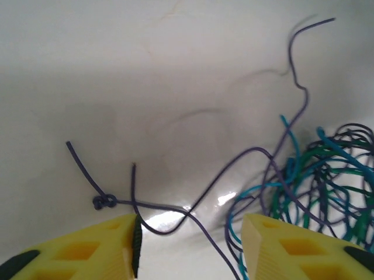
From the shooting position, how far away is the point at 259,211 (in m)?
0.153

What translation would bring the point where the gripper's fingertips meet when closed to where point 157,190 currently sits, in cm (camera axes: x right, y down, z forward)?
(-1.8, -0.7, 3.1)

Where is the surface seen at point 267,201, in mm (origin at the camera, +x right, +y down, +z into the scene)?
(54, 42, 155)

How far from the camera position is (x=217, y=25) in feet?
0.434

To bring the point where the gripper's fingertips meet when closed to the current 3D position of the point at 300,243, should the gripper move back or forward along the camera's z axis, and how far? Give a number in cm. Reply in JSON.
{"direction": "back", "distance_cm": 2.3}

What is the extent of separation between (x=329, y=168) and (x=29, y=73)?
192 millimetres

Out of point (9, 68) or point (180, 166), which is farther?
point (180, 166)

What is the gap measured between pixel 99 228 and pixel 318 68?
17.7 cm

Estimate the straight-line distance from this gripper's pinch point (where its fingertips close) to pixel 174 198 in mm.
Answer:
36

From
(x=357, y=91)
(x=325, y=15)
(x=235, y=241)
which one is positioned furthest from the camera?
(x=357, y=91)

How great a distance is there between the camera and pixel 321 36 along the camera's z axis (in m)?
0.167

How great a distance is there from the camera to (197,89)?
0.130 m

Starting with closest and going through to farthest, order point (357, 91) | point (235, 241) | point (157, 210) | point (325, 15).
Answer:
point (157, 210) < point (235, 241) < point (325, 15) < point (357, 91)

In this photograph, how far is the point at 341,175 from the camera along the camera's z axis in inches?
7.33

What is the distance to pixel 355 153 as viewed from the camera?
191 millimetres

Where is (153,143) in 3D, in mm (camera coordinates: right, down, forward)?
(-18, 2, 122)

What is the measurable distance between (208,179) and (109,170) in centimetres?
5.7

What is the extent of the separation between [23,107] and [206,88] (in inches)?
3.52

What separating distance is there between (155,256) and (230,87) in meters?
0.106

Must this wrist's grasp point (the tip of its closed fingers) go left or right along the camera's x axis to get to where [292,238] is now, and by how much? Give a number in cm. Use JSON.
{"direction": "right", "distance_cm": 3.1}

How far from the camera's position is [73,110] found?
10.6 centimetres

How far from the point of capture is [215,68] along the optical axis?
0.439 feet

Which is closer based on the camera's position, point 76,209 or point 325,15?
point 76,209

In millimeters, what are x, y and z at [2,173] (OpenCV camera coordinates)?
(-79, 14, 96)

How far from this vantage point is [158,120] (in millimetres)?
122

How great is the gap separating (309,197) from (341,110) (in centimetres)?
7.4

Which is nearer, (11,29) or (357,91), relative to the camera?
(11,29)
